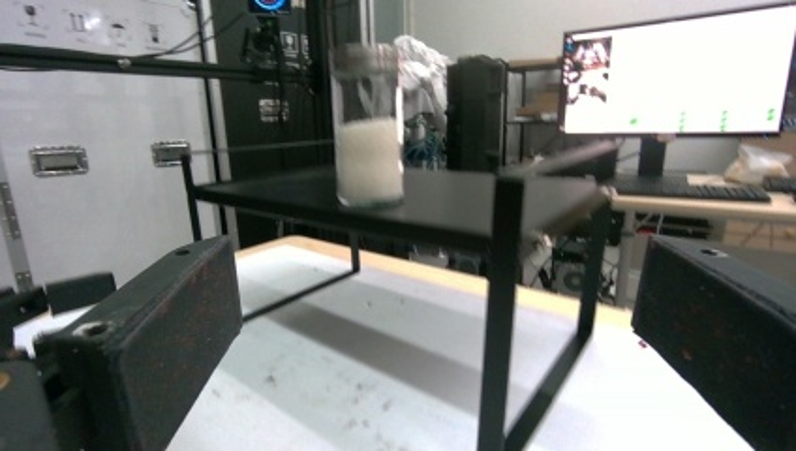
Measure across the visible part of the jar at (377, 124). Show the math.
Actual span ≈ 4.4 cm
Edges: (335, 126), (403, 123)
Apparent span = √((403 - 335)² + (126 - 123)²) = 68 px
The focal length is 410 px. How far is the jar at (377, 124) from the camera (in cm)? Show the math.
Distance = focal length × actual span / apparent span = 410 × 4.4 / 68 = 26.5 cm
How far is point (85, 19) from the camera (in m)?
1.48
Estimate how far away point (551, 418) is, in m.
0.28
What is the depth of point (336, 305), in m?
0.47
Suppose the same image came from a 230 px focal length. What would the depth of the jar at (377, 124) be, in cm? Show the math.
Distance = focal length × actual span / apparent span = 230 × 4.4 / 68 = 14.9 cm
